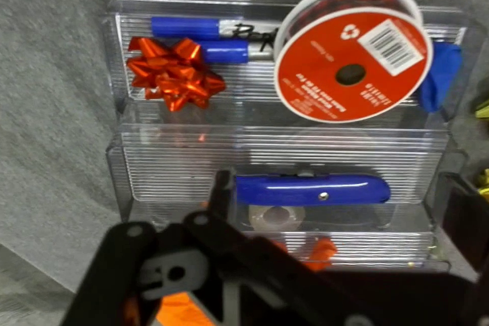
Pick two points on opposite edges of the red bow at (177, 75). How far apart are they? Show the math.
Actual size ~ 5.8 cm
Endpoints: (134, 73), (220, 77)
Size in the image = sqrt((220 - 134)**2 + (77 - 73)**2) = 86 px
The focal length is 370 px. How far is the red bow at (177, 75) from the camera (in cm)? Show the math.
Distance from the camera = focal length * actual size / size in the image = 370 * 5.8 / 86 = 25.0 cm
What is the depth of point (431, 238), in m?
0.304
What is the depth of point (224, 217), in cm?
12.3
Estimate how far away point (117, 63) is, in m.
0.282
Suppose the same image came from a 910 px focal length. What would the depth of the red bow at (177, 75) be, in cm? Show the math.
Distance from the camera = focal length * actual size / size in the image = 910 * 5.8 / 86 = 61.4 cm
